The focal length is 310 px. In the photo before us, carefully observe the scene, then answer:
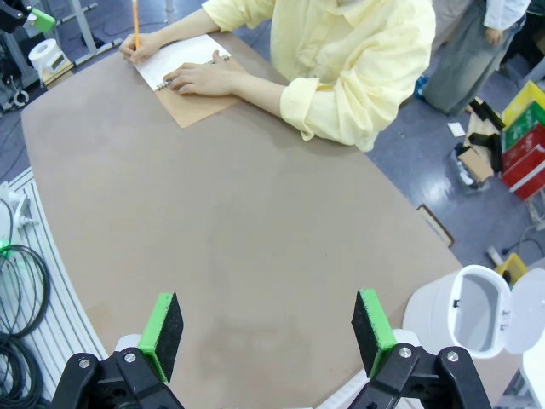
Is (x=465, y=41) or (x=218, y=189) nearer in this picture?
(x=218, y=189)

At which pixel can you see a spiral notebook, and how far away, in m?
(183, 60), 0.668 m

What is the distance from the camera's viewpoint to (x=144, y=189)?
1.719 ft

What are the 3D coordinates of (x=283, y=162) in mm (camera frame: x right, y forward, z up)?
(22, 572, 95)

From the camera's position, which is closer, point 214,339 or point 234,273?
point 214,339

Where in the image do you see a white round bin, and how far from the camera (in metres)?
(473,319), 0.425 metres

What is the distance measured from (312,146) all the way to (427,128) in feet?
5.62

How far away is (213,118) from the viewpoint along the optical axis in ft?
1.98

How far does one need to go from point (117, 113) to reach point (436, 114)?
7.011 ft

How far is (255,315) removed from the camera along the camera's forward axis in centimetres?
45.6

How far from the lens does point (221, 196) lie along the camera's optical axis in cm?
53.2

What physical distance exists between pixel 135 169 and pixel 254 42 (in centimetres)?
188.6

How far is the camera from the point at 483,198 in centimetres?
171.3

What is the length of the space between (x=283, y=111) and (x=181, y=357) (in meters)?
0.46

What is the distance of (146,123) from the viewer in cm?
58.5

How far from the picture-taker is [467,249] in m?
1.56

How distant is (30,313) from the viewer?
52.2 cm

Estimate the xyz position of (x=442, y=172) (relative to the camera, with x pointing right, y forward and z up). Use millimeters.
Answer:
(1087, 1761, 258)

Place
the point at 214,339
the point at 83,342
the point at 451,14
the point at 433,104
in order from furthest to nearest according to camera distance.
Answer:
the point at 433,104 → the point at 451,14 → the point at 83,342 → the point at 214,339
